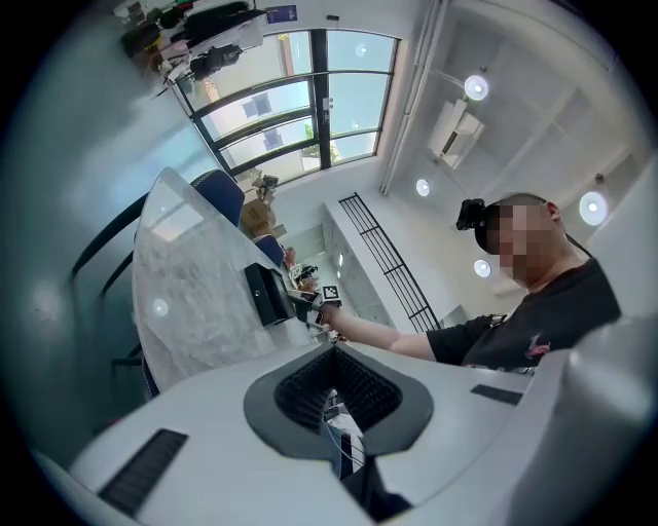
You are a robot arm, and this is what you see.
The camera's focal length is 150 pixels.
Guess how far point (335, 197) is from the lens. In meters, please. No need to be exact. Number only. 4.9
Say the depth of point (390, 304). In meters, please. No need to be exact. Number only. 4.0
If you stretched a string from point (390, 304) straight to point (387, 211), how long would it be? In meters, please. No need to be exact. Number only. 3.0
